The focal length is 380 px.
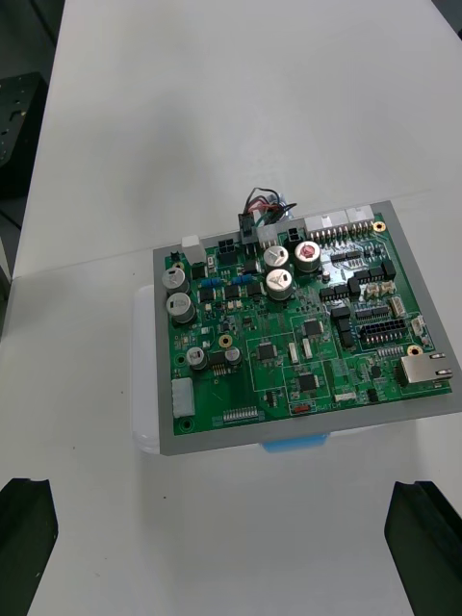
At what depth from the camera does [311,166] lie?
1.693 ft

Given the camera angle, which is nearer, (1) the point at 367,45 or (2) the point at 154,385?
(2) the point at 154,385

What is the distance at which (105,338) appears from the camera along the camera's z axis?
0.446m

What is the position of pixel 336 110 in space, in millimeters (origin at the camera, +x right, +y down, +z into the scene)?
(165, -297, 561)

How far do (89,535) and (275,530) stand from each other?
0.173m

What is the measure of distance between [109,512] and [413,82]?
691 mm

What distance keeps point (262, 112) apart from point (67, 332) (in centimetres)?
43.9

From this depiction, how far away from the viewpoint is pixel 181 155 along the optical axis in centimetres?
57.6

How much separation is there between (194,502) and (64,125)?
657 mm

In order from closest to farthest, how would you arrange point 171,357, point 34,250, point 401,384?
point 401,384
point 171,357
point 34,250

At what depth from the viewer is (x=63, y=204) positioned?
1.883ft

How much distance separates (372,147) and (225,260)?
0.351 meters

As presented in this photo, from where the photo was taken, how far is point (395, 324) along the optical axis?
239 millimetres

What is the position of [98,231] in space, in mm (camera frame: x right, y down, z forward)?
(-179, -109, 531)

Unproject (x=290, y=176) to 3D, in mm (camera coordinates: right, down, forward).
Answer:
(88, -180, 513)

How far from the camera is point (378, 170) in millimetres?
490

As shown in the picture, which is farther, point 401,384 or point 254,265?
point 254,265

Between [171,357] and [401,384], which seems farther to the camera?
[171,357]

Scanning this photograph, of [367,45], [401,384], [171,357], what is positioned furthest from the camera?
[367,45]

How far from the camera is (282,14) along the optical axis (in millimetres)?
711

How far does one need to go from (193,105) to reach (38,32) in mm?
2702

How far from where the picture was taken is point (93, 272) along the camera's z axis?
0.497 m

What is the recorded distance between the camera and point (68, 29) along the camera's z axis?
2.799 feet
